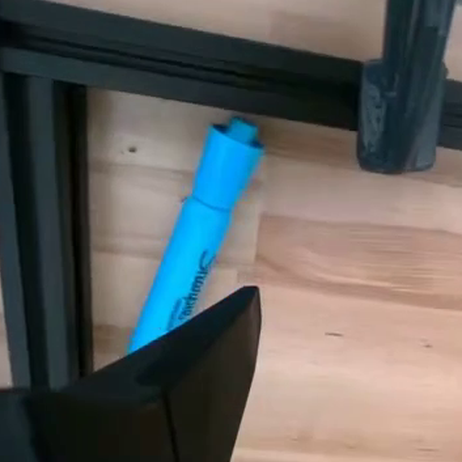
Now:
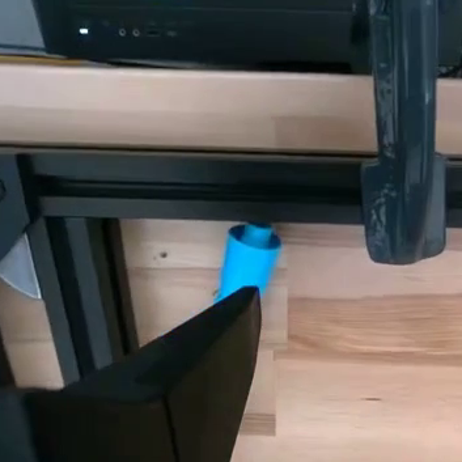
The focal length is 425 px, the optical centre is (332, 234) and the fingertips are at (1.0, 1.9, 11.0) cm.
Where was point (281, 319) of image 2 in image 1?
[250, 238]
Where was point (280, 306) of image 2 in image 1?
[251, 223]
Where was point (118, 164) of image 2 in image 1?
[95, 22]
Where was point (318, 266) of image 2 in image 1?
[297, 182]
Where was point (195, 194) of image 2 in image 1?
[176, 70]
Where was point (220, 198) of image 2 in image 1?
[203, 79]
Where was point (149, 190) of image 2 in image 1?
[125, 59]
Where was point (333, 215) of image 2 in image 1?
[323, 118]
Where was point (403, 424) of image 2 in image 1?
[360, 364]
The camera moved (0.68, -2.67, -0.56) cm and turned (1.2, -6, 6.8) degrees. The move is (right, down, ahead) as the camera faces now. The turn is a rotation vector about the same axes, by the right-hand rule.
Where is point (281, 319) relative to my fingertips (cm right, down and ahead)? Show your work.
Same point in image 1: (250, 238)
Lens distortion: small
Without the rotation = (250, 238) rotated by (-1.2, 6, -6.8) degrees = (297, 254)
Disparity in y = 254 − 319 = -65 px
Pixels from centre = 254 − 234 = 20 px
Depth = (focal length × move down − pixels from centre × move ahead) / disparity = (425 × (-2.67) − 20 × (-0.56)) / (-65) = (-1134.75 − (-11.2)) / (-65) = -1123.55 / (-65) = 17.3 cm
Right of the camera = (x − centre x) × depth / focal length = (281 − 332) × 17.3 / 425 = -2.1 cm
Down from the camera = (y − centre y) × depth / focal length = (319 − 234) × 17.3 / 425 = 3.5 cm
Offset = (right, down, depth) − fingertips = (-2.1, 3.5, 17.3) − (1.0, 1.9, 11.0) = (-3.1, 1.6, 6.3) cm
Between the fingers? no
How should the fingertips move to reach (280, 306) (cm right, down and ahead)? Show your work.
Same point in image 1: (251, 223)
Lens distortion: small
Without the rotation = (251, 223) rotated by (-1.2, 6, -6.8) degrees = (296, 239)
Disparity in y = 239 − 306 = -67 px
Pixels from centre = 239 − 234 = 5 px
Depth = (focal length × move down − pixels from centre × move ahead) / disparity = (425 × (-2.67) − 5 × (-0.56)) / (-67) = (-1134.75 − (-2.8)) / (-67) = -1131.95 / (-67) = 16.9 cm
Right of the camera = (x − centre x) × depth / focal length = (280 − 332) × 16.9 / 425 = -2.1 cm
Down from the camera = (y − centre y) × depth / focal length = (306 − 234) × 16.9 / 425 = 2.9 cm
Offset = (right, down, depth) − fingertips = (-2.1, 2.9, 16.9) − (1.0, 1.9, 11.0) = (-3.1, 1.0, 5.9) cm
Between the fingers? no
